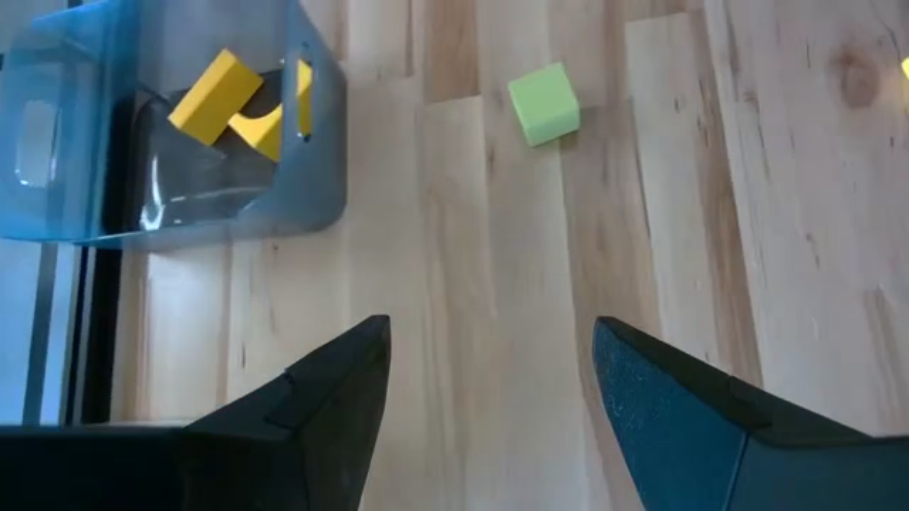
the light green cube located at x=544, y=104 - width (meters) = 0.032
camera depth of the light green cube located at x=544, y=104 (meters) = 0.247
